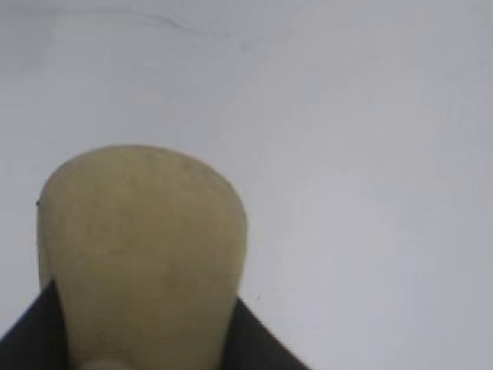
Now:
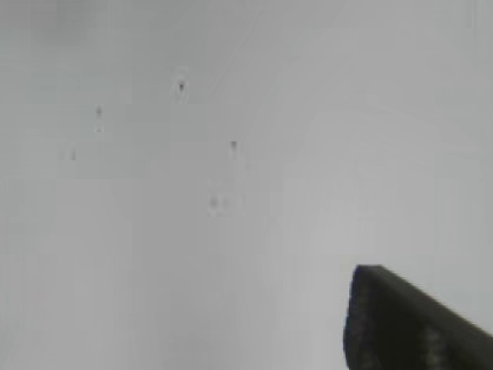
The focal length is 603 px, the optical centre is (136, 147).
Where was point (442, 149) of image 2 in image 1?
[454, 260]
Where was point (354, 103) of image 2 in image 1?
[361, 203]
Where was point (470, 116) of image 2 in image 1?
[486, 227]
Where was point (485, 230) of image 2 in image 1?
out of view
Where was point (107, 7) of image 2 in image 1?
[92, 76]
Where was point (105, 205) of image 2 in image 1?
hidden
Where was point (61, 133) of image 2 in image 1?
[29, 212]
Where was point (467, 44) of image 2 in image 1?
[491, 148]
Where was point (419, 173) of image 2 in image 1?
[426, 285]
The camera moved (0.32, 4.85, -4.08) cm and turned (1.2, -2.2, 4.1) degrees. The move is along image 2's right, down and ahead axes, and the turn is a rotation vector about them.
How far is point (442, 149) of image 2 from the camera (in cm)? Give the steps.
Match in image 1: (454, 260)
Lens distortion: small
Without the rotation = (454, 260) rotated by (-1.2, 2.2, -4.1) degrees = (493, 251)
Shift in y = 251 − 149 = 102 px
Pixels from centre = 251 − 147 = 104 px
Depth = (focal length × move down − pixels from centre × move ahead) ÷ shift = (603 × 4.85 − 104 × (-4.08)) ÷ 102 = (2924.55 − (-424.32)) ÷ 102 = 3348.87 ÷ 102 = 32.8 cm
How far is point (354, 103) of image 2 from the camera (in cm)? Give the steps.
Match in image 1: (361, 203)
Lens distortion: small
Without the rotation = (361, 203) rotated by (-1.2, 2.2, -4.1) degrees = (392, 199)
Shift in y = 199 − 103 = 96 px
Pixels from centre = 199 − 147 = 52 px
Depth = (focal length × move down − pixels from centre × move ahead) ÷ shift = (603 × 4.85 − 52 × (-4.08)) ÷ 96 = (2924.55 − (-212.16)) ÷ 96 = 3136.71 ÷ 96 = 32.7 cm
